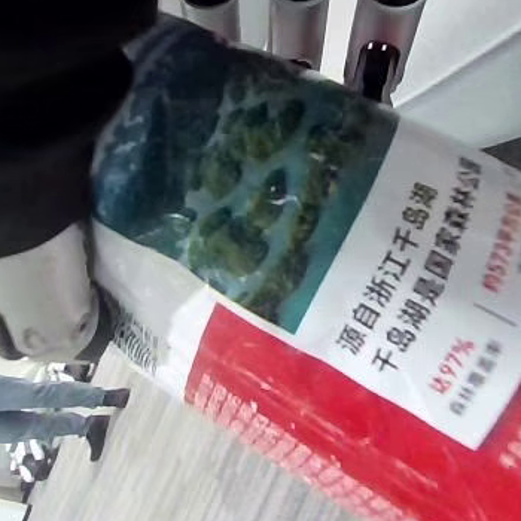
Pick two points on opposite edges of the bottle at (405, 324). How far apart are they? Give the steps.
Physical size ~ 6.6 cm
Opposite edges: (323, 489), (489, 157)
Size in the image = sqrt((489 - 323)**2 + (489 - 157)**2) = 371 px
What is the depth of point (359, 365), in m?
0.070
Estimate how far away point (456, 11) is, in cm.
37.9
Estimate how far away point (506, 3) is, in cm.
35.9
